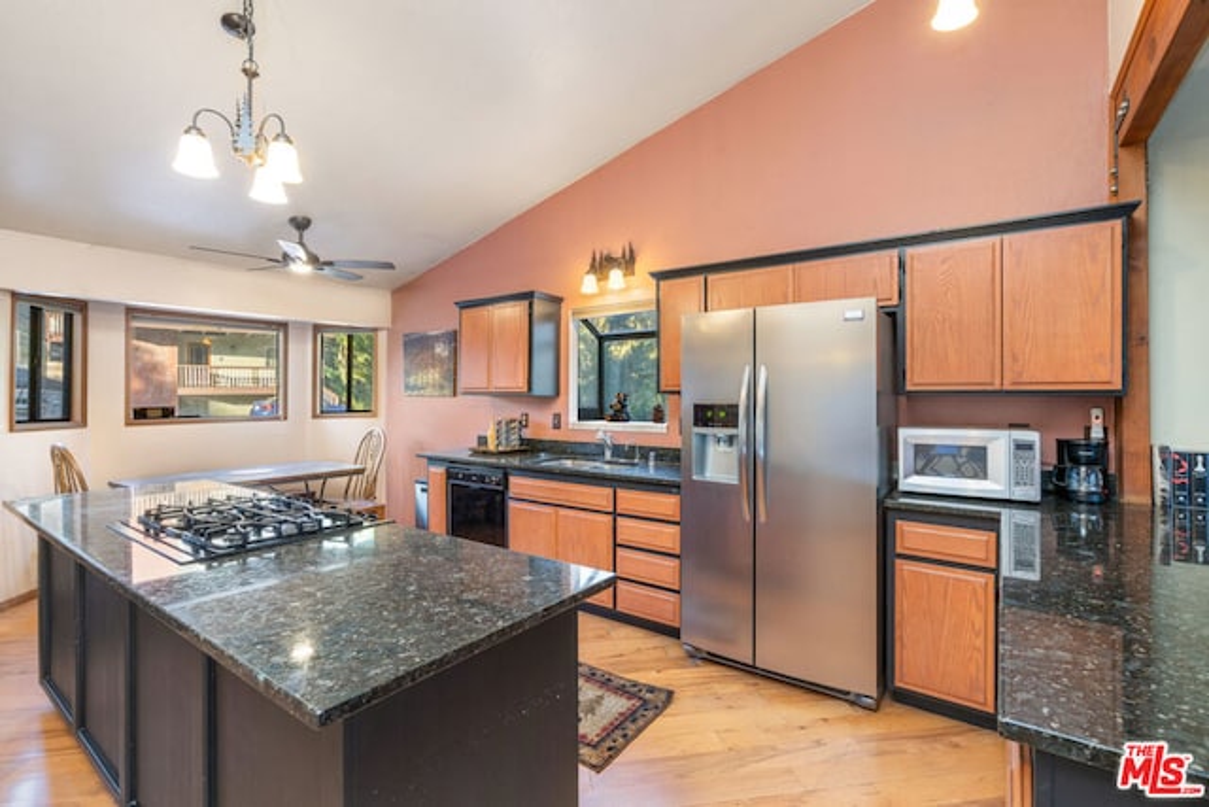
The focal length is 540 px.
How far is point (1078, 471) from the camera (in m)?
2.309
